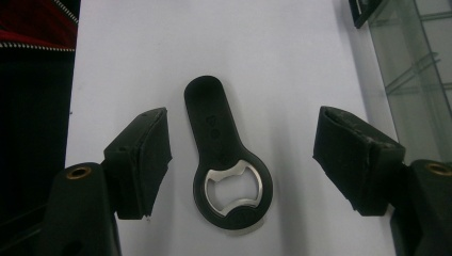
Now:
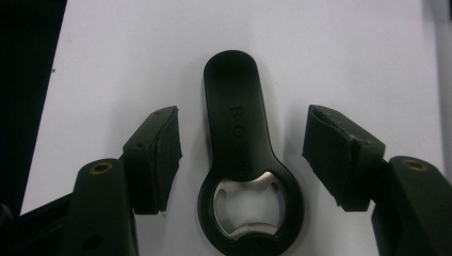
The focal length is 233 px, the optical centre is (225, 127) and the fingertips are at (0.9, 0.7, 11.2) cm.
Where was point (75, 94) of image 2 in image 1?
[89, 128]
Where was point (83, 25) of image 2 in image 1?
[89, 75]
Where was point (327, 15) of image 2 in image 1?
[270, 38]
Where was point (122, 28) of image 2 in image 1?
[119, 72]
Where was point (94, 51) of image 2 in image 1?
[100, 93]
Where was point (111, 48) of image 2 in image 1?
[113, 89]
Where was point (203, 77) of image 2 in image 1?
[184, 99]
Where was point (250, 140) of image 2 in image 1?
[224, 139]
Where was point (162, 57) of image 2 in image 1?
[152, 89]
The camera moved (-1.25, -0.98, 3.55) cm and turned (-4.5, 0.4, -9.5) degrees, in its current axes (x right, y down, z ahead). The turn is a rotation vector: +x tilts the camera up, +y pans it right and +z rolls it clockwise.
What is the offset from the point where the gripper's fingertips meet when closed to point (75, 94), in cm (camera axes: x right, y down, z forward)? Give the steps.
Same point in image 1: (89, 128)
Lens distortion: small, but the parallax is too slight for a reliable depth
Depth ≈ 12.5 cm
Right of the camera ≈ -8.2 cm
Down from the camera ≈ -1.8 cm
Offset = (right, down, depth) - fingertips = (-8.2, -1.8, 12.5) - (0.9, 0.7, 11.2) = (-9.1, -2.5, 1.3) cm
Between the fingers? no
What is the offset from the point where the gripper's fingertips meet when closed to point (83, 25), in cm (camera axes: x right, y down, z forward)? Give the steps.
Same point in image 1: (89, 75)
Lens distortion: small
Corrected for the turn = (89, 75) rotated by (4.5, -0.4, 9.5) degrees = (96, 32)
Parallax in x = 96 - 83 = 13 px
Pixels from centre = 96 - 225 = -129 px
Depth = (focal length * move right - pixels from centre * move ahead) / parallax = (233 * (-1.25) - (-129) * 3.55) / 13 = (-291.25 - (-457.95)) / 13 = 166.7 / 13 = 12.8 cm
Right of the camera = (x - centre x) * depth / focal length = (83 - 225) * 12.8 / 233 = -7.8 cm
Down from the camera = (y - centre y) * depth / focal length = (25 - 127) * 12.8 / 233 = -5.6 cm
Offset = (right, down, depth) - fingertips = (-7.8, -5.6, 12.8) - (0.9, 0.7, 11.2) = (-8.7, -6.3, 1.6) cm
Between the fingers? no
